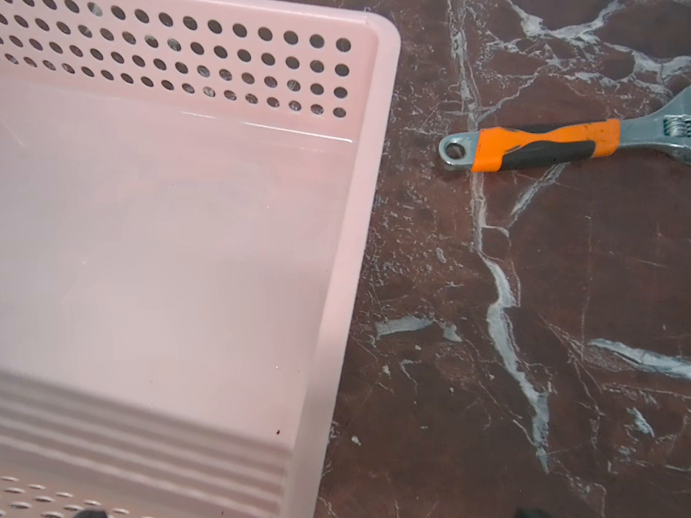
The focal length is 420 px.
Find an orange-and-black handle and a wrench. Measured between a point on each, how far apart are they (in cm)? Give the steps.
Orange-and-black handle: pixel (495, 148), depth ≈ 27.1 cm
Wrench: pixel (679, 130), depth ≈ 27.6 cm
Difference in the image plane ≈ 12.3 cm
Depth difference = 27.6 - 27.1 = 0.5 cm
Straight-line distance = √(difference in the image plane² + depth difference²) = √(12.3² + 0.5²) = 12.3 cm
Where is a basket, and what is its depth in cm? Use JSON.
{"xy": [40, 258], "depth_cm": 26.9}
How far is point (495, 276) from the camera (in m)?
0.258
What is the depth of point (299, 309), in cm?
25.2
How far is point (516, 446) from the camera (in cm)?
22.6
